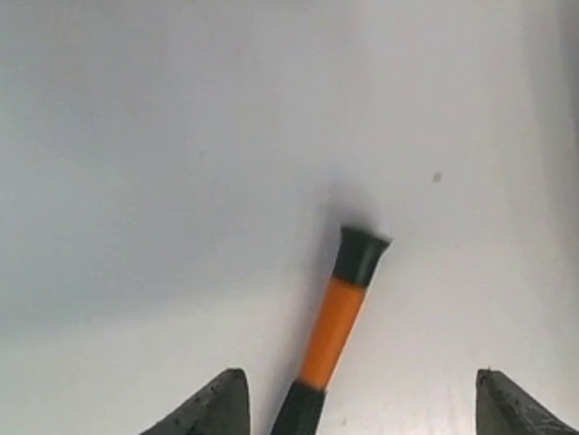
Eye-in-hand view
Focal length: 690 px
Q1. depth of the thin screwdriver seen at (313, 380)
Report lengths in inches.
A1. 8.0 inches

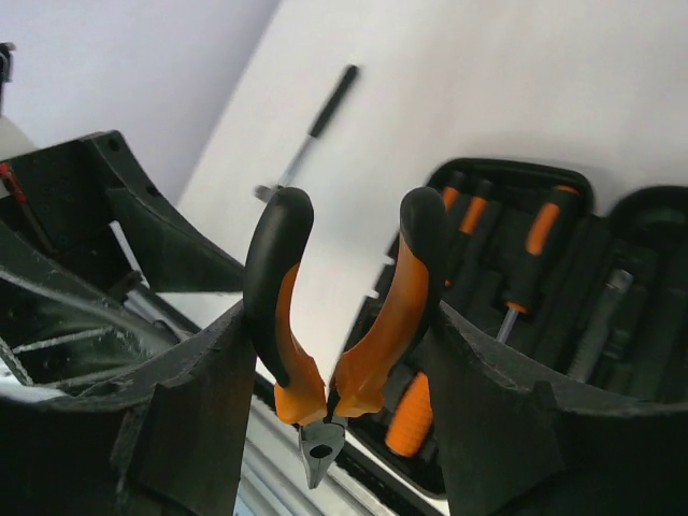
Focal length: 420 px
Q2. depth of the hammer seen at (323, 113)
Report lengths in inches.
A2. 21.7 inches

